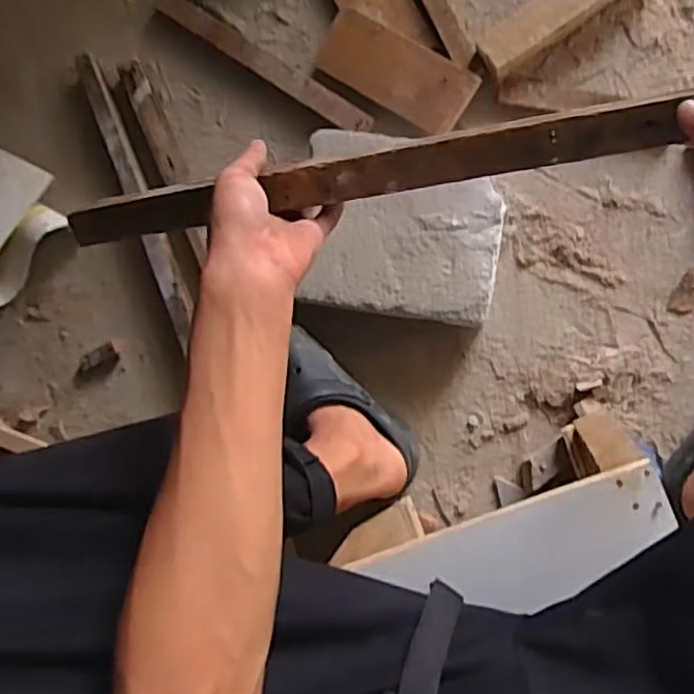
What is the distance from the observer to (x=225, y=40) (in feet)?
2.786

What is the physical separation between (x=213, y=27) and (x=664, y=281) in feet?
2.139

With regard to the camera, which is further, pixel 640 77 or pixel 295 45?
pixel 295 45

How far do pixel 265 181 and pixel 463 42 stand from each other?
16.49 inches

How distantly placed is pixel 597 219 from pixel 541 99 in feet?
0.521

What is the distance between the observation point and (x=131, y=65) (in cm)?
86.7

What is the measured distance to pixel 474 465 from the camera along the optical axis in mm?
777

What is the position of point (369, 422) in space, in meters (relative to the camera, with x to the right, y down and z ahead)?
(0.029, 0.076, 0.723)

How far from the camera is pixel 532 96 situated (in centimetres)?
75.2

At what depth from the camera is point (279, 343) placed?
0.419 metres

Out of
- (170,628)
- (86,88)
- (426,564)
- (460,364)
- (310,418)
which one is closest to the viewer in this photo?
(170,628)

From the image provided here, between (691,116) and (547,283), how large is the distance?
386mm

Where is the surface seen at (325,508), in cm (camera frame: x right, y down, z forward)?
(-1.5, 14.6, 64.7)

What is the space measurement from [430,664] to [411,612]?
45 millimetres

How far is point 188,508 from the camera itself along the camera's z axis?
38.3 centimetres

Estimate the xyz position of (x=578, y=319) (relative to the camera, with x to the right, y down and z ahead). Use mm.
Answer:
(274, -34, 751)

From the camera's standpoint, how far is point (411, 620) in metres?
0.467

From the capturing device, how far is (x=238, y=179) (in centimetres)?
44.2

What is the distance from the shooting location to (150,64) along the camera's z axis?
0.882 m

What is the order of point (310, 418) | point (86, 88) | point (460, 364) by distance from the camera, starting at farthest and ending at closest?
point (86, 88), point (460, 364), point (310, 418)

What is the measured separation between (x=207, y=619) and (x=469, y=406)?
0.471 meters

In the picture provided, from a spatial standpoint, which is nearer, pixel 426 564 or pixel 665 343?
pixel 426 564

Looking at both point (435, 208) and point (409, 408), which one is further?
point (409, 408)
